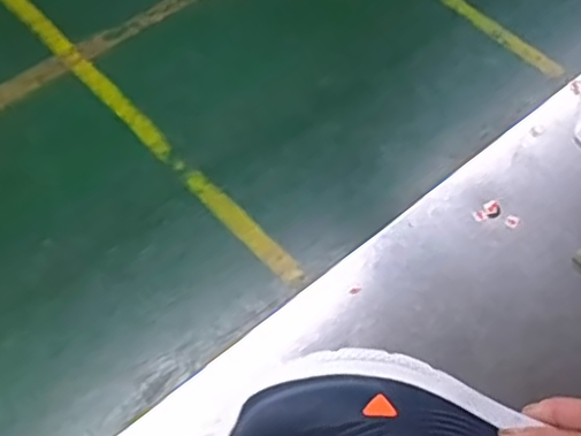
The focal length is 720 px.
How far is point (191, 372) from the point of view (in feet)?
1.85

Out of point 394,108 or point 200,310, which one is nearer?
point 200,310

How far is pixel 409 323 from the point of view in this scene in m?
0.54

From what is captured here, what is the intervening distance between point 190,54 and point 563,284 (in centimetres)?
44.3

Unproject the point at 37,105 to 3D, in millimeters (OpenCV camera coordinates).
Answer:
(-237, -105, 735)

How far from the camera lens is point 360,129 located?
27.41 inches

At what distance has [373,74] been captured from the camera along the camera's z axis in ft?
2.43

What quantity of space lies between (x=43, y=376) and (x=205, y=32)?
1.299 feet

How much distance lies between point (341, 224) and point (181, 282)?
145 mm

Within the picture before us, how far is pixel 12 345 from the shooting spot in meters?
0.59

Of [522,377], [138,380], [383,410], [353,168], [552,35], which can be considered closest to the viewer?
[383,410]

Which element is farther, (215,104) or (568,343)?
(215,104)

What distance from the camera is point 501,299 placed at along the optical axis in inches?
21.36

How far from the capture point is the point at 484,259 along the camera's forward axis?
0.56 m

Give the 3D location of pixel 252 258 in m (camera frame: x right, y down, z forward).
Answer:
(-0.029, 0.035, 0.614)

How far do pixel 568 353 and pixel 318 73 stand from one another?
0.39 metres

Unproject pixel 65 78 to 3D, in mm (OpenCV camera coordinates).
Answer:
(-217, -135, 755)

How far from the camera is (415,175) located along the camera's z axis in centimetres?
66.3

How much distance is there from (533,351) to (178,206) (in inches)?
12.81

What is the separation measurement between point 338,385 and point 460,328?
0.18 m

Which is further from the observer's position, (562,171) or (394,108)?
(394,108)

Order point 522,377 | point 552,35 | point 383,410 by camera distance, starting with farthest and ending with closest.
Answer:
point 552,35 > point 522,377 > point 383,410

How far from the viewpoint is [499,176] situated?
0.61 m
